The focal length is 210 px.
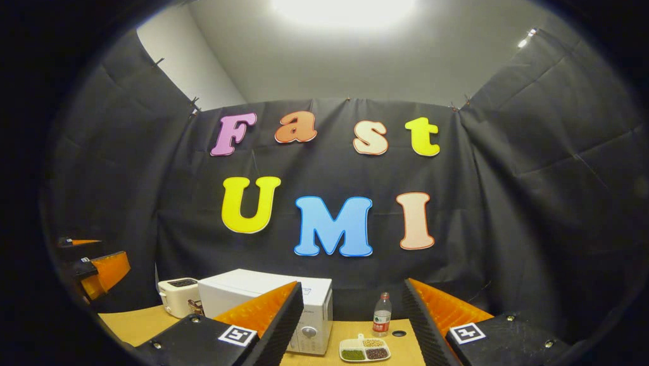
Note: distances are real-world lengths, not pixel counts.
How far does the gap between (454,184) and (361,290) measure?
2.281 feet

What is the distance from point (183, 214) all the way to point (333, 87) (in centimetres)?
224.9

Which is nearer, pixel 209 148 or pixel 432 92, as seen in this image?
pixel 209 148

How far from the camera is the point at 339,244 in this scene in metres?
0.80

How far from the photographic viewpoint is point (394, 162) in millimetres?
914

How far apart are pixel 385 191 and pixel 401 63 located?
1.84m

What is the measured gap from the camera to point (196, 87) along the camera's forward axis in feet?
5.71

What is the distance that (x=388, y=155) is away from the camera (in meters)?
0.93

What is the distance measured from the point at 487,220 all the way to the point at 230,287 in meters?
1.02

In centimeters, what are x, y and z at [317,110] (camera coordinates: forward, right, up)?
(107.9, -4.8, 46.3)

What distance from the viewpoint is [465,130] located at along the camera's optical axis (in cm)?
90.4

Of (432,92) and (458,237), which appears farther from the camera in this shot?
(432,92)

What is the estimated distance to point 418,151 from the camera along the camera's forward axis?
922 mm

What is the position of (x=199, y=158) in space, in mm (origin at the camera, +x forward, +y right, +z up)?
(1026, -736, 172)

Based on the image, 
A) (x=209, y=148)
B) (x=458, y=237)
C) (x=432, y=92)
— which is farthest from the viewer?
(x=432, y=92)

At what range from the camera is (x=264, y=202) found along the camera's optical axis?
0.90m

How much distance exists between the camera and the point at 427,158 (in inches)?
35.59

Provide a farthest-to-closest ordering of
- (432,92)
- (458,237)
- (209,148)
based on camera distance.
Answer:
1. (432,92)
2. (209,148)
3. (458,237)

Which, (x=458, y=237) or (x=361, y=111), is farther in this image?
(x=361, y=111)

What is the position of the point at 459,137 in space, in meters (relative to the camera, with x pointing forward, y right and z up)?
(0.898, 0.710, 0.293)

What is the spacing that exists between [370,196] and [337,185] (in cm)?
15.4

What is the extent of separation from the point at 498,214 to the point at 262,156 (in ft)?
3.76

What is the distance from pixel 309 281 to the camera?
2.157 ft
